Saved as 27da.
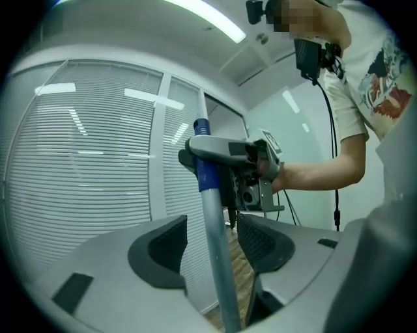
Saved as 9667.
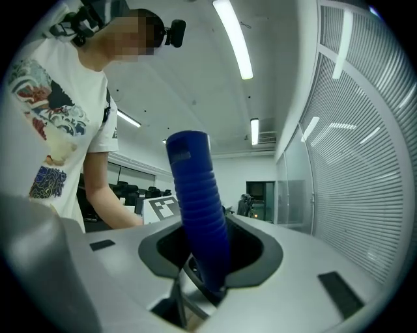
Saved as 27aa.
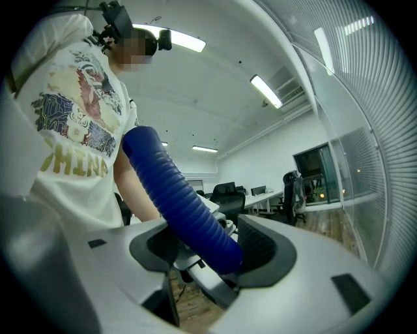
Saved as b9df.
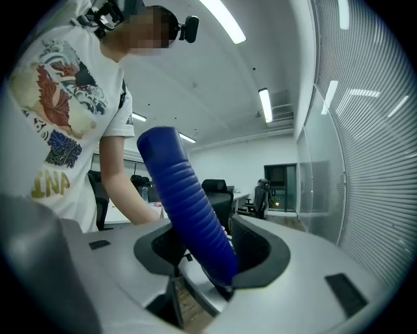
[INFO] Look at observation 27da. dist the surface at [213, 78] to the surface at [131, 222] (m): 2.257
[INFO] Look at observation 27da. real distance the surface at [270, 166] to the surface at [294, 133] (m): 1.493
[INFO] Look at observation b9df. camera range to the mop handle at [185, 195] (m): 0.078
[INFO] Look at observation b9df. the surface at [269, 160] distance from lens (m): 3.543
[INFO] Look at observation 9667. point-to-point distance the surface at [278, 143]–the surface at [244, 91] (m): 2.123
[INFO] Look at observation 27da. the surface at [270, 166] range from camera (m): 0.135
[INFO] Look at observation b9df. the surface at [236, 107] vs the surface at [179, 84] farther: surface at [236, 107]
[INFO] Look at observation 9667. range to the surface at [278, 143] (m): 3.049
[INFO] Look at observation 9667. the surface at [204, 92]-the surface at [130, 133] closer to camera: surface at [204, 92]
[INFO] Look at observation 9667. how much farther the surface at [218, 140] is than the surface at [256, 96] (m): 2.268
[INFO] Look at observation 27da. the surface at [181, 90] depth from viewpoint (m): 0.938
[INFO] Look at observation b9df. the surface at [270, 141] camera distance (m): 3.593
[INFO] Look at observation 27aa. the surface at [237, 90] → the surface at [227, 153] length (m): 3.202
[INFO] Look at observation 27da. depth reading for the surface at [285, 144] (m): 1.197
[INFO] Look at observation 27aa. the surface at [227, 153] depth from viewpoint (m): 5.225
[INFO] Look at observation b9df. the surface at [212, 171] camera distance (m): 4.885
